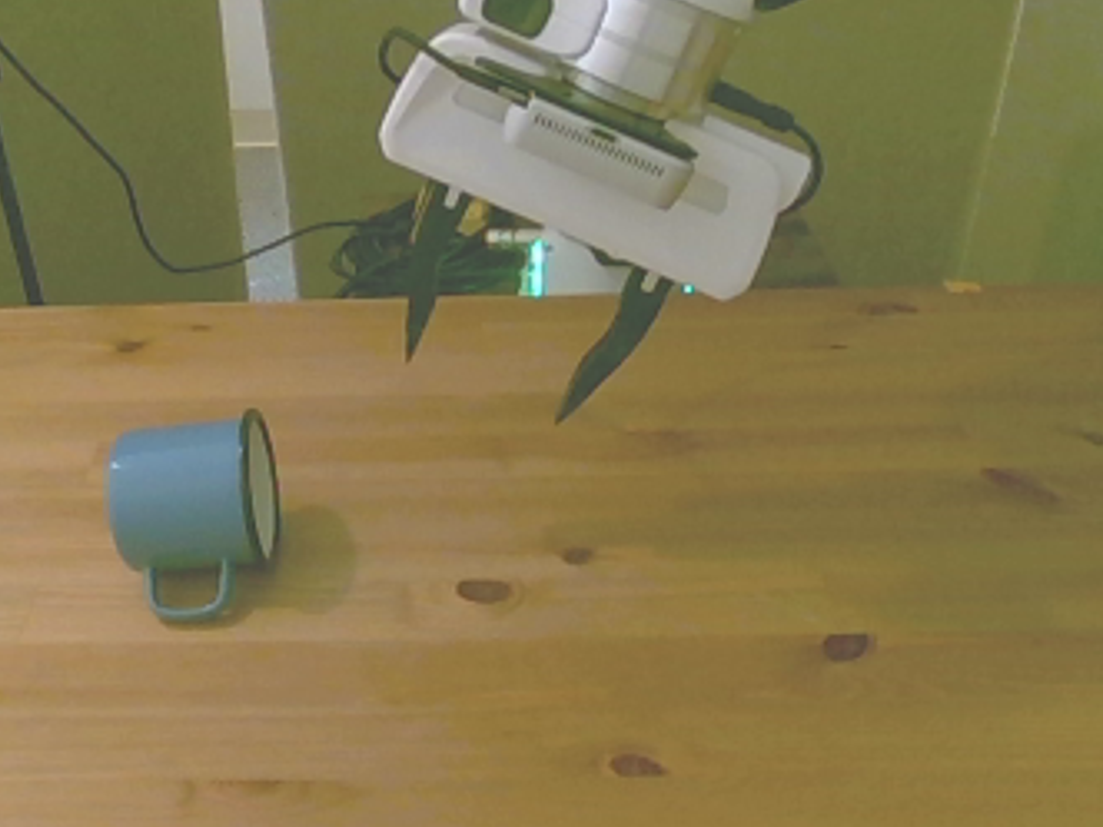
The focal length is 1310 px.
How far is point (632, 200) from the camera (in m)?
0.64
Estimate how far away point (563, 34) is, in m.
0.60
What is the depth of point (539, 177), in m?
0.64
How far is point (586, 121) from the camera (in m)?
0.63
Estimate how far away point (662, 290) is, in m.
0.66
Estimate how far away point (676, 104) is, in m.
0.60
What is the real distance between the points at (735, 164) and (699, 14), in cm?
7.7
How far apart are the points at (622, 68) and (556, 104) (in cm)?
4.5
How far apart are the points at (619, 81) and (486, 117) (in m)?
0.07
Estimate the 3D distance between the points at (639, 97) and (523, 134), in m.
0.06
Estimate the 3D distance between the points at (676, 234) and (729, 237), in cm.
2.6
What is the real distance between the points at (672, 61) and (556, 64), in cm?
5.8
